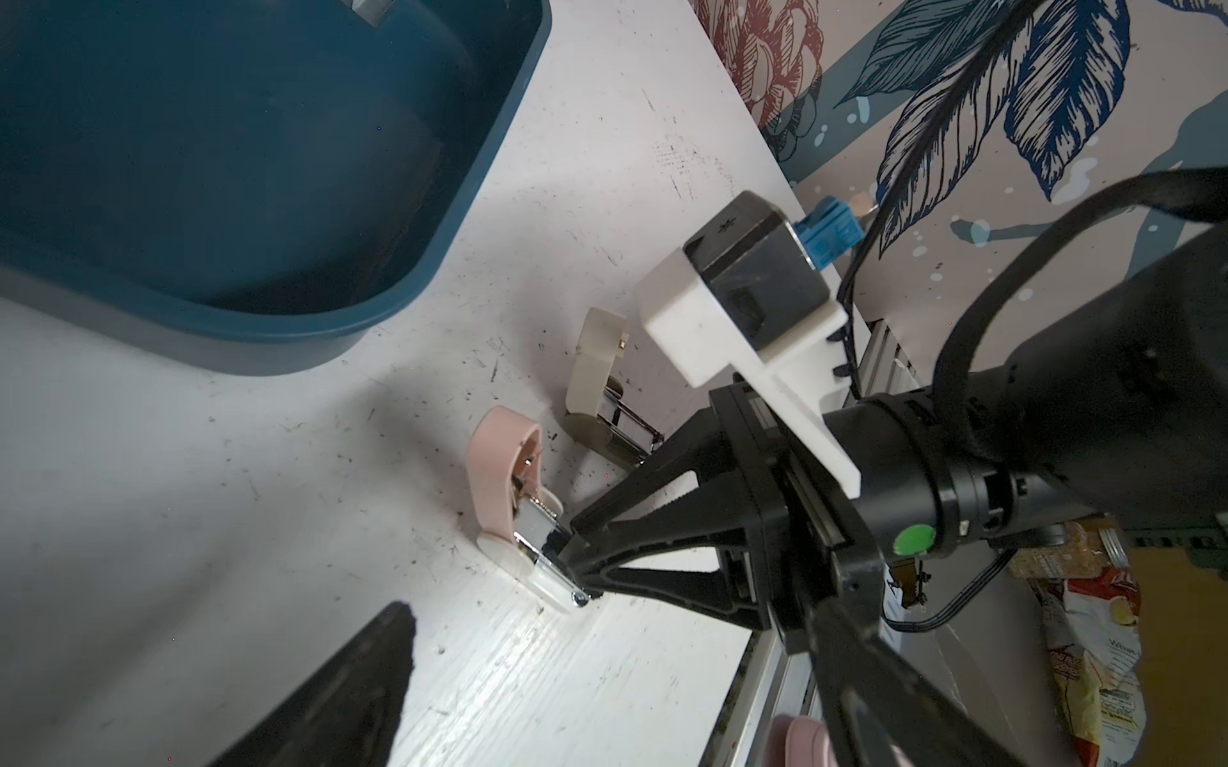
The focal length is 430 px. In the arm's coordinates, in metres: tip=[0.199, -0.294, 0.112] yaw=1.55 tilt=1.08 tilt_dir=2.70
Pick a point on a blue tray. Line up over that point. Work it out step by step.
Blue tray: at (245, 155)
Spot straight below the gripper: (446, 618)
Error right in the image ≈ -0.106 m
Error up in the image ≈ 0.151 m
Image right, in the arm's axes = (cos(yaw), sin(yaw)) = (cos(1.55), sin(1.55)) = (0.021, 1.000)
Image up, in the arm's axes = (-sin(yaw), cos(yaw)) = (-1.000, 0.021)
Move = error right × image right + error up × image up = -0.106 × (0.021, 1.000) + 0.151 × (-1.000, 0.021) = (-0.153, -0.103) m
Target = tip + move = (0.199, -0.294) + (-0.153, -0.103) = (0.046, -0.397) m
Length of the move = √((-0.153)² + (-0.103)²) = 0.184 m
Lined up before moving (within 0.02 m)? 0.184 ≥ 0.02, so no
